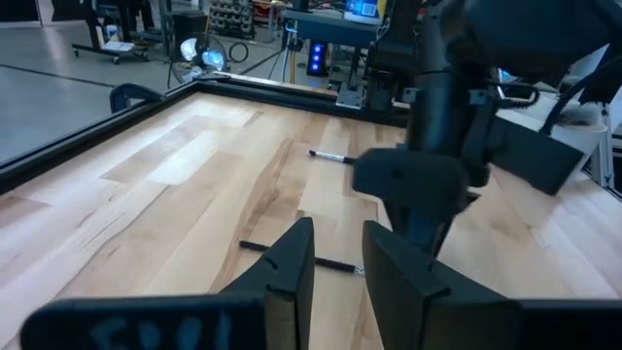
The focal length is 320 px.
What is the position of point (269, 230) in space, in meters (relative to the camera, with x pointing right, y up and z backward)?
(-0.042, -0.051, -0.300)

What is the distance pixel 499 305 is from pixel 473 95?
0.647ft

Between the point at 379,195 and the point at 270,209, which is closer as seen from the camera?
the point at 379,195

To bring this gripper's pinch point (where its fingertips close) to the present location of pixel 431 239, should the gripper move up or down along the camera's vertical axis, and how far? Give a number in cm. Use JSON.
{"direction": "down", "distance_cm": 2.4}

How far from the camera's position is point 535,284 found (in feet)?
0.933

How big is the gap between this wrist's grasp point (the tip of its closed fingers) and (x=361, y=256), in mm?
187

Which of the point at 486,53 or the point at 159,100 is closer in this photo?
the point at 486,53

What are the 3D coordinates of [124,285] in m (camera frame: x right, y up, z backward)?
(-0.137, -0.078, -0.226)

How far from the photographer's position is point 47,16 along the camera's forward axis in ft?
12.576

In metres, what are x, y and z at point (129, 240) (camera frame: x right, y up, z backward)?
(-0.155, -0.053, -0.264)

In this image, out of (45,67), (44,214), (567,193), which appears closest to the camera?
(44,214)

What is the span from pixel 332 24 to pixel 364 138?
473 millimetres

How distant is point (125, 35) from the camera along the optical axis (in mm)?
3611

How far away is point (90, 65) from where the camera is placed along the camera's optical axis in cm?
333.5

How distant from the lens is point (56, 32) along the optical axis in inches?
160.02

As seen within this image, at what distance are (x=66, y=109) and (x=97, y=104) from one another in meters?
0.212

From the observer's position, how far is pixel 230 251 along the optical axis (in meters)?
0.270

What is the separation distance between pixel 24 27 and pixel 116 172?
5503 mm

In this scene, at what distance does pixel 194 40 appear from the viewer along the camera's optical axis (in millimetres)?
2944

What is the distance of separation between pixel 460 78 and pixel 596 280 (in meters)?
0.259

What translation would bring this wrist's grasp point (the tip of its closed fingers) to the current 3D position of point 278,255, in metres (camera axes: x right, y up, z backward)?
(-0.019, 0.000, 0.033)

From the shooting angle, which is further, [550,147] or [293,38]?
[293,38]

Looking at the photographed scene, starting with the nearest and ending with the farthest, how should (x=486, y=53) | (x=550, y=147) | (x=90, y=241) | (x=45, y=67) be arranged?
(x=486, y=53), (x=550, y=147), (x=90, y=241), (x=45, y=67)

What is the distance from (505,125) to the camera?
0.669 ft

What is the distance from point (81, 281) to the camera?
0.224 metres

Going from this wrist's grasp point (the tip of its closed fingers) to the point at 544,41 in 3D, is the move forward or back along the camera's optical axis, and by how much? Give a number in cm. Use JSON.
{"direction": "forward", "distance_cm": 3.7}

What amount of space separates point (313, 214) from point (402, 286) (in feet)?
0.859
